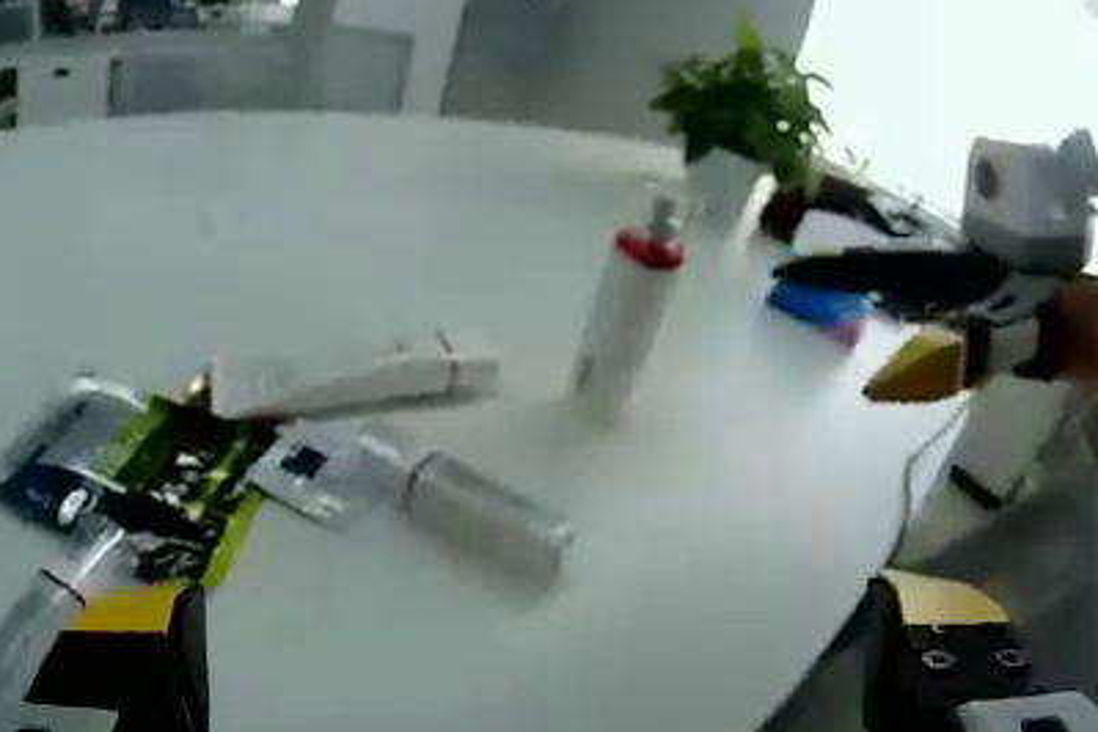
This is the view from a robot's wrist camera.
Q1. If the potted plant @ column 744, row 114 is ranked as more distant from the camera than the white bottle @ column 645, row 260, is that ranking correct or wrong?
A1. correct

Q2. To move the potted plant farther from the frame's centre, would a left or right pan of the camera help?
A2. left

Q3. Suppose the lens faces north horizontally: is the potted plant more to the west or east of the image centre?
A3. east

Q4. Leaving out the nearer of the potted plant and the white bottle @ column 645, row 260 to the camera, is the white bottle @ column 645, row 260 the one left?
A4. no

